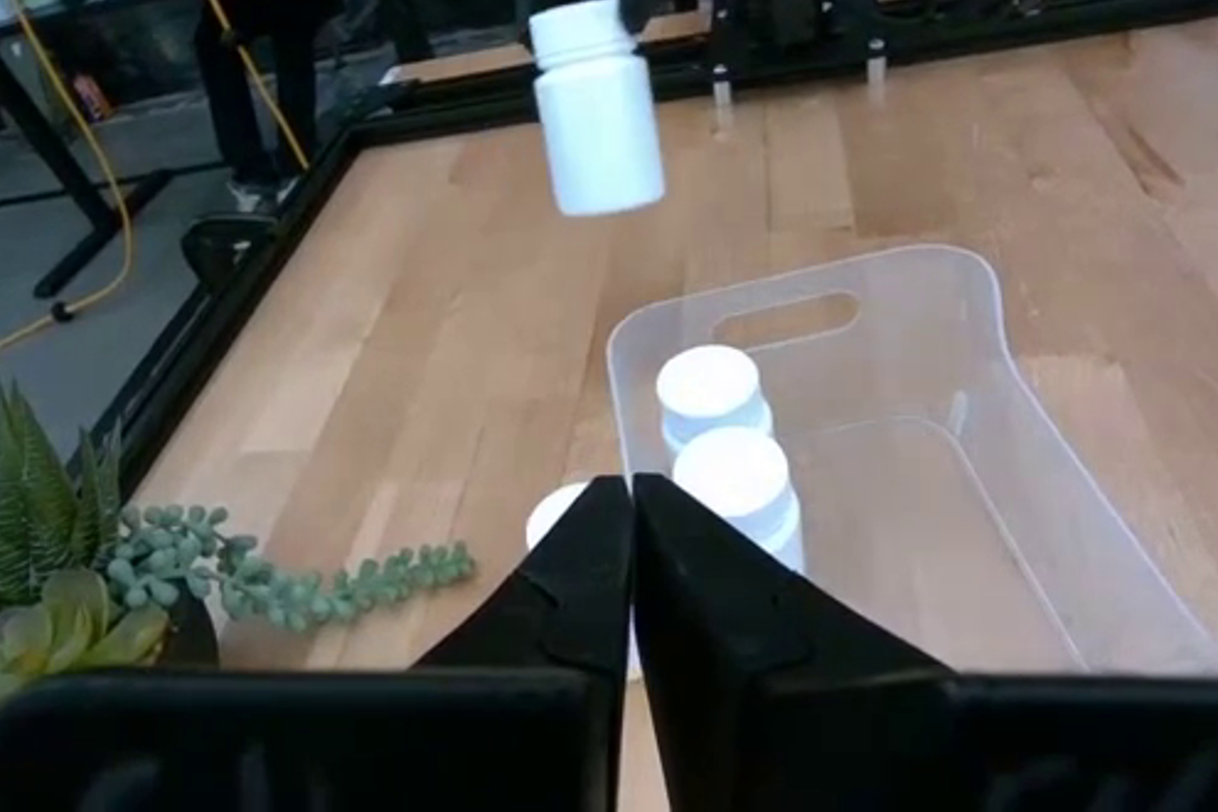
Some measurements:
**Question:** Tell me the distance from the camera to the white pill bottle at (x=591, y=84).
A) 46.0 centimeters
B) 76.9 centimeters
C) 27.5 centimeters
**Answer:** C) 27.5 centimeters

**Question:** How wide is the white pill bottle at (x=591, y=84) from the gripper's point of view?
A) 4.0 centimeters
B) 1.2 centimeters
C) 7.5 centimeters
D) 2.2 centimeters
**Answer:** A) 4.0 centimeters

**Question:** What distance separates the white pill bottle at (x=591, y=84) from the trailing sprig at (x=166, y=552)?
A) 39.0 centimeters
B) 13.8 centimeters
C) 23.2 centimeters
D) 8.2 centimeters
**Answer:** C) 23.2 centimeters

**Question:** What's the depth of the trailing sprig at (x=166, y=552) in this frame?
A) 29.9 centimeters
B) 52.8 centimeters
C) 16.9 centimeters
D) 93.4 centimeters
**Answer:** A) 29.9 centimeters

